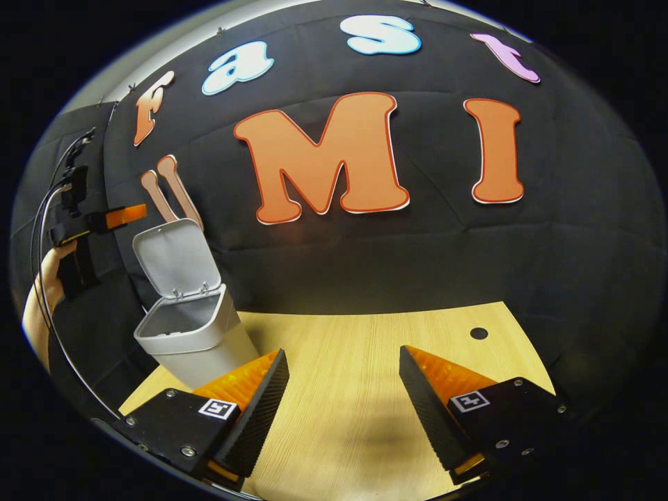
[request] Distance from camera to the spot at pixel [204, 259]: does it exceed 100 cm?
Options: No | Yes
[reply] No
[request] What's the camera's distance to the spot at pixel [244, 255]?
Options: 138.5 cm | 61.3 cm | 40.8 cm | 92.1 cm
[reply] 61.3 cm
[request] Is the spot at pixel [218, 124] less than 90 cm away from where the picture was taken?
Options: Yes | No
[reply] Yes
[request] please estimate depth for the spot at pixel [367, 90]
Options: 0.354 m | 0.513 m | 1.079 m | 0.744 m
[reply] 0.354 m
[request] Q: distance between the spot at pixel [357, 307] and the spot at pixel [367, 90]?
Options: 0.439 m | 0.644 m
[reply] 0.644 m
